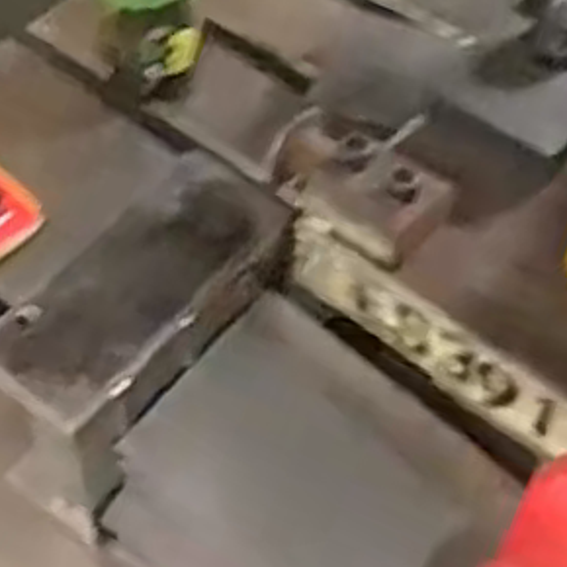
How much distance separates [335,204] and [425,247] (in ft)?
0.177

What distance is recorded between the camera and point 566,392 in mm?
549

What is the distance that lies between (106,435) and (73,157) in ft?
1.001

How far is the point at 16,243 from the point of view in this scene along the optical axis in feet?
2.519

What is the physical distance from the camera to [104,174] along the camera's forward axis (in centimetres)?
82.3

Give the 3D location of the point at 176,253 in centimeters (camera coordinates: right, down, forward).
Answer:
(-5.4, -1.6, 59.6)

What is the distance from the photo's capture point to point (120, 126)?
825mm

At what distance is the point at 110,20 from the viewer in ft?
2.676

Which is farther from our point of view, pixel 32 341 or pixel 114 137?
pixel 114 137

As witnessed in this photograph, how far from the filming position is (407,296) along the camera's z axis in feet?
1.942

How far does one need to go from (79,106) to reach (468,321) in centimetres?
36.6

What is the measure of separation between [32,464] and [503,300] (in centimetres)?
28.7

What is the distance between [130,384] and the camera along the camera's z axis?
1.857 ft

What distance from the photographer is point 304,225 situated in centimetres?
61.8

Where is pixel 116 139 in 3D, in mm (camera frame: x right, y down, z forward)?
(-118, -101, 823)

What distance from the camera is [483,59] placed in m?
0.664

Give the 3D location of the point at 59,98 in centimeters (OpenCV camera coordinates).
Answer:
(-15.7, -13.0, 81.8)

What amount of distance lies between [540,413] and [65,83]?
42.3 cm

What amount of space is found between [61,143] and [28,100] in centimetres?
3.9
